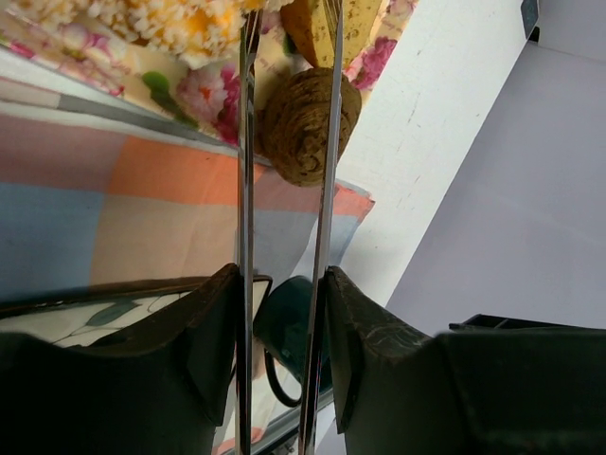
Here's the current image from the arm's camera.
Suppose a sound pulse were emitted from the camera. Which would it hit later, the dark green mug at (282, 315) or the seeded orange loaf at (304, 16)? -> The dark green mug
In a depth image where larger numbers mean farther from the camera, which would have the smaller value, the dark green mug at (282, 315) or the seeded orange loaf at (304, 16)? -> The seeded orange loaf
